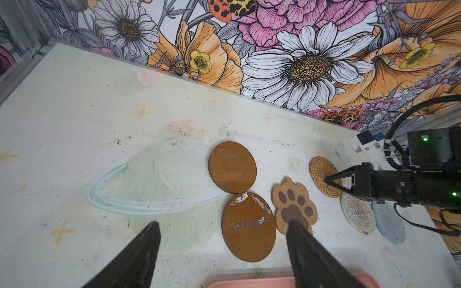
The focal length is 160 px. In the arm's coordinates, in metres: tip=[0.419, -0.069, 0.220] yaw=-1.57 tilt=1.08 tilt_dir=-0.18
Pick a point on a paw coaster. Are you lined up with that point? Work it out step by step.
Paw coaster: pixel (293, 204)
Spot straight below the gripper: (179, 246)
Gap right in the image ≈ 0.236 m
Gap up in the image ≈ 0.074 m
Image right, in the arm's axes = (cos(yaw), sin(yaw)) = (cos(-1.57), sin(-1.57)) = (0.001, -1.000)
Image up, in the arm's axes = (-sin(yaw), cos(yaw)) = (1.000, 0.001)
Move = gap right × image right + gap up × image up = 0.236 × (0.001, -1.000) + 0.074 × (1.000, 0.001) = (0.074, -0.236) m
New position = tip + move = (0.419, -0.069) + (0.074, -0.236) = (0.493, -0.305) m
Distance to move = √(0.074² + (-0.236)²) = 0.247 m
Lined up (within 0.02 m)? 0.247 ≥ 0.02, so no
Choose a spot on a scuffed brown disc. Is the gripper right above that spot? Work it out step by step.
Scuffed brown disc: pixel (248, 225)
Spot straight below the gripper: (179, 246)
Gap right in the image ≈ 0.120 m
Gap up in the image ≈ 0.031 m
Image right, in the arm's axes = (cos(yaw), sin(yaw)) = (cos(-1.57), sin(-1.57)) = (0.001, -1.000)
Image up, in the arm's axes = (-sin(yaw), cos(yaw)) = (1.000, 0.001)
Move = gap right × image right + gap up × image up = 0.120 × (0.001, -1.000) + 0.031 × (1.000, 0.001) = (0.031, -0.120) m
New position = tip + move = (0.419, -0.069) + (0.031, -0.120) = (0.450, -0.189) m
Distance to move = √(0.031² + (-0.120)²) = 0.124 m
Lined up (within 0.02 m)? 0.124 ≥ 0.02, so no
